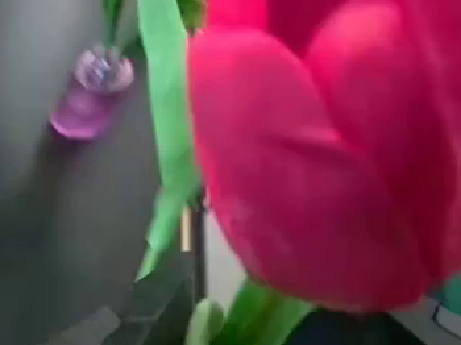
With respect to the gripper tips, the lateral displacement of the bloom @ (343, 152) is 0.7 cm right.
To point straight at the red tulip @ (362, 125), the robot's hand shifts in its camera picture up.
From the lens, the red tulip @ (362, 125) is about 5.8 cm away.
